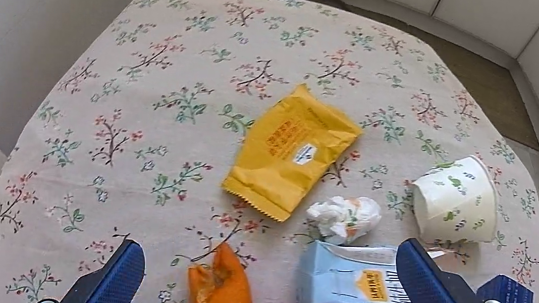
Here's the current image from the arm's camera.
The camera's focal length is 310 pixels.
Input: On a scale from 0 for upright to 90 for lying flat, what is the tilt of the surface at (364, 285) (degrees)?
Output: 62°
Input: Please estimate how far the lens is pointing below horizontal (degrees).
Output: 57°
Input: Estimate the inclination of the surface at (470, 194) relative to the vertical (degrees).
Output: 80°
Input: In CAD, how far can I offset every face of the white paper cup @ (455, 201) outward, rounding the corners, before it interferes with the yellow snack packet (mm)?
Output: 66 mm
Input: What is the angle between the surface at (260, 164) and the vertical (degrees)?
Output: 86°
